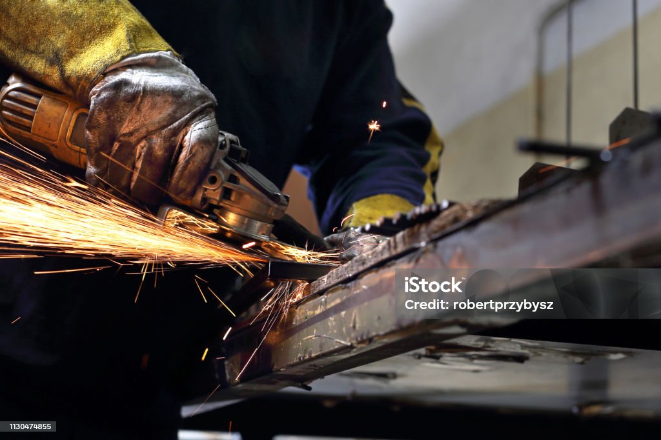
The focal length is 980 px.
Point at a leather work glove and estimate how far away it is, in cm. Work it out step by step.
Location: (150, 128)
Edges: (147, 202), (153, 53)
Span in the image = sqrt((153 - 147)**2 + (202 - 53)**2) = 149 px
Physical span ~ 13.3 cm
Distance from the camera = focal length * physical span / span in the image = 980 * 13.3 / 149 = 87.5 cm
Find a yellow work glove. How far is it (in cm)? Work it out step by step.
Location: (363, 218)
Edges: (337, 249), (397, 195)
Span in the image = sqrt((397 - 337)**2 + (249 - 195)**2) = 81 px
Physical span ~ 9.2 cm
Distance from the camera = focal length * physical span / span in the image = 980 * 9.2 / 81 = 111.3 cm
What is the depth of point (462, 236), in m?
0.669
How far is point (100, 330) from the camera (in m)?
0.998
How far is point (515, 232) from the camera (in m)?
0.634
